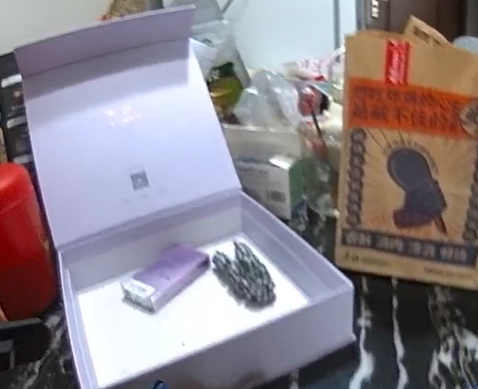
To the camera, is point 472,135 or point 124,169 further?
point 124,169

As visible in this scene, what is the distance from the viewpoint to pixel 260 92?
0.620 m

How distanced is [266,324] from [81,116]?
33.7cm

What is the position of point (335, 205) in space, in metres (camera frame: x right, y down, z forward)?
(0.121, 0.013, 0.548)

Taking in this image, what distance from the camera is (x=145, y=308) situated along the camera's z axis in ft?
1.401

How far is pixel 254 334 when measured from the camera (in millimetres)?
304

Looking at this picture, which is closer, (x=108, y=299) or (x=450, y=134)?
(x=450, y=134)

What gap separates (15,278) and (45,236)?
0.057 metres

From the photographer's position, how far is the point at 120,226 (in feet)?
1.544

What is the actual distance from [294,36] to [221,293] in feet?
2.788

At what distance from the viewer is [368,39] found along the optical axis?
0.344m

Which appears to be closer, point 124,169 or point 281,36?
point 124,169

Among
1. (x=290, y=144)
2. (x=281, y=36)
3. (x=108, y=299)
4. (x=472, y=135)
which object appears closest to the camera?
(x=472, y=135)

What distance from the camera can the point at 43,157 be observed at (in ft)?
1.542

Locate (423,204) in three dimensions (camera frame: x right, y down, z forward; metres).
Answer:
(0.167, 0.006, 0.378)

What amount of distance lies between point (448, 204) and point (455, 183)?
0.021 m

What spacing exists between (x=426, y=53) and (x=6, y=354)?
0.349 metres

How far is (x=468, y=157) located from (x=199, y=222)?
0.298m

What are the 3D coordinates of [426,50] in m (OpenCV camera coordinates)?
(0.147, -0.123, 0.326)

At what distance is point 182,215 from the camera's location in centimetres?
49.4

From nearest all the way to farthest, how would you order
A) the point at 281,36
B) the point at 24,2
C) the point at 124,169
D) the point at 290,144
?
1. the point at 124,169
2. the point at 290,144
3. the point at 24,2
4. the point at 281,36

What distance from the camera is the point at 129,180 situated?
486 mm

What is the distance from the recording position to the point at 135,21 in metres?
0.499
